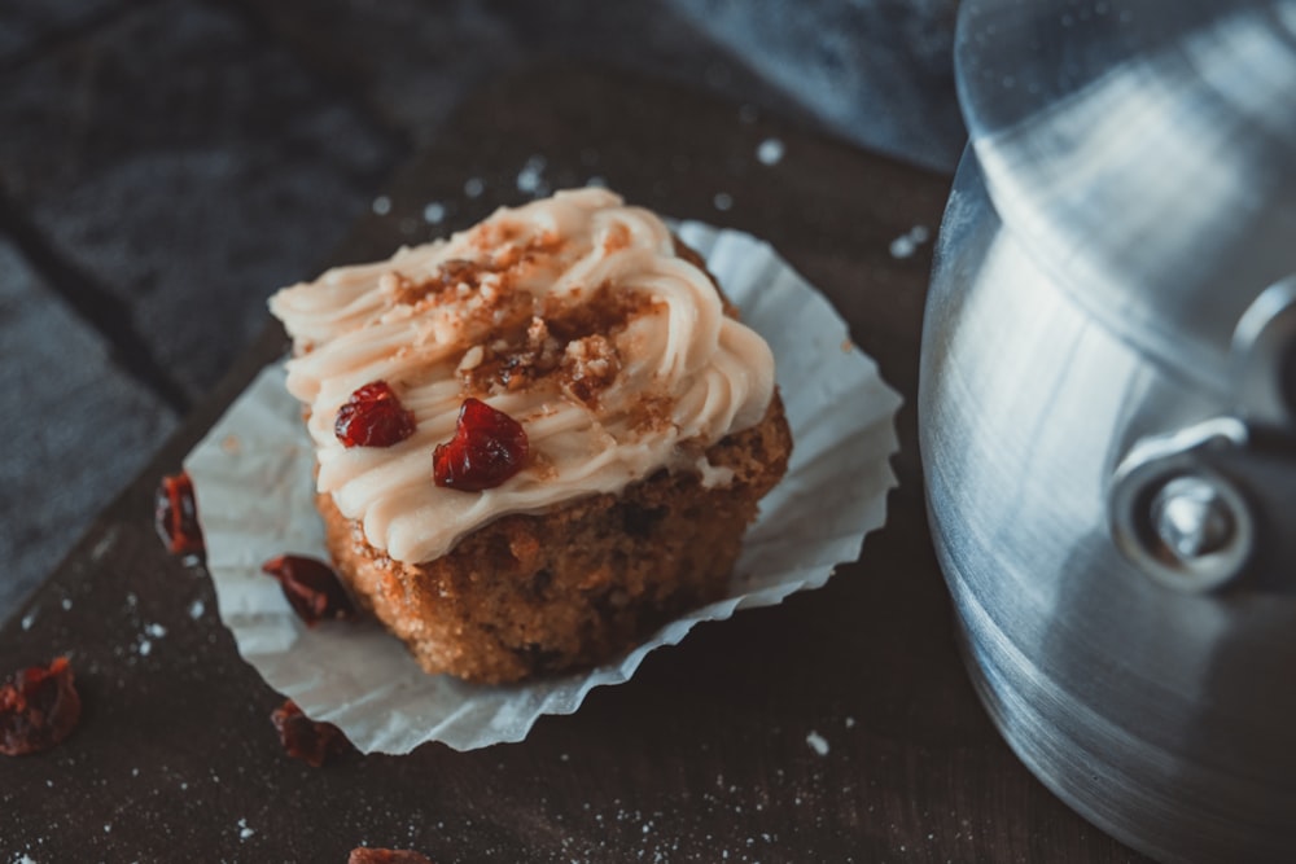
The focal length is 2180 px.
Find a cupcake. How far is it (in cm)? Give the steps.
Location: (535, 434)
Edges: (314, 442), (784, 422)
Size in the image = √((784 - 314)² + (442 - 422)²) = 470 px
True size ≈ 6.4 cm
Depth = focal length · true size / size in the image = 2180 · 6.4 / 470 = 29.7 cm
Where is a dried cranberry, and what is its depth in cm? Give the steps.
Location: (311, 588)
Edges: (271, 558), (353, 617)
Size in the image = √((353 - 271)² + (617 - 558)²) = 101 px
True size ≈ 1.4 cm
Depth = focal length · true size / size in the image = 2180 · 1.4 / 101 = 30.2 cm
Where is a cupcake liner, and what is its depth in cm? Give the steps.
Location: (474, 714)
Edges: (231, 626), (894, 413)
Size in the image = √((894 - 231)² + (626 - 413)²) = 696 px
True size ≈ 10.4 cm
Depth = focal length · true size / size in the image = 2180 · 10.4 / 696 = 32.6 cm
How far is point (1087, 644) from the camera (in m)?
0.248
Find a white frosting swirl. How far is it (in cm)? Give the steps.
Location: (554, 419)
Edges: (297, 395), (760, 337)
Size in the image = √((760 - 297)² + (395 - 337)²) = 467 px
True size ≈ 6.3 cm
Depth = focal length · true size / size in the image = 2180 · 6.3 / 467 = 29.4 cm
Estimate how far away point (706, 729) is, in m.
0.301
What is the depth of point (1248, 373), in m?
0.218
